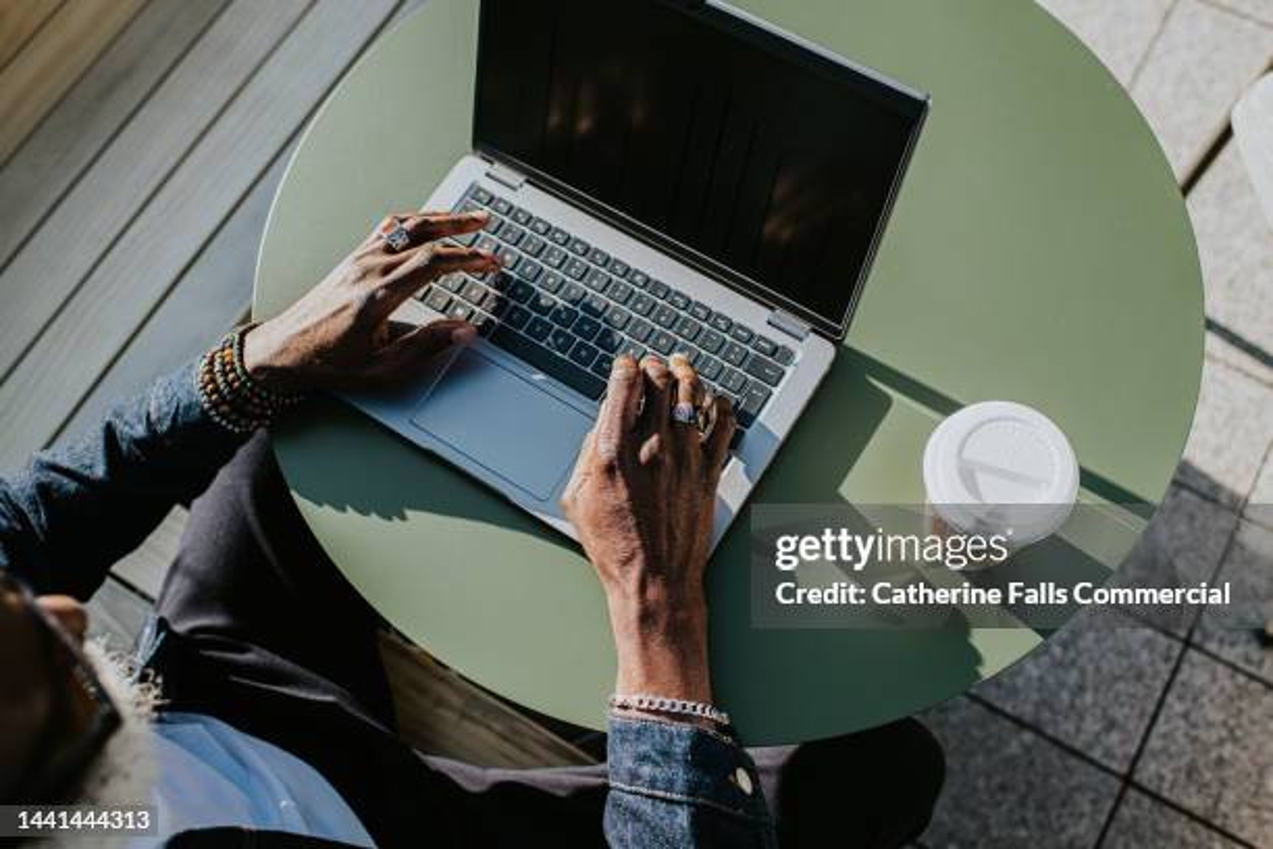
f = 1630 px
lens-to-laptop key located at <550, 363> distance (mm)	1142
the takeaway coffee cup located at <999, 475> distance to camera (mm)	1030
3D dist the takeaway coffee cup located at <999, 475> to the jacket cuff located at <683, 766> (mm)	273
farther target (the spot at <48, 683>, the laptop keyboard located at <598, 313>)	laptop keyboard located at <598, 313>
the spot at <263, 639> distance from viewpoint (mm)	1192
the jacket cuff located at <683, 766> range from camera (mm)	1042
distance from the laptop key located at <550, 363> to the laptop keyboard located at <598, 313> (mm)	49
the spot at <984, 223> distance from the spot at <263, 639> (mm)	607
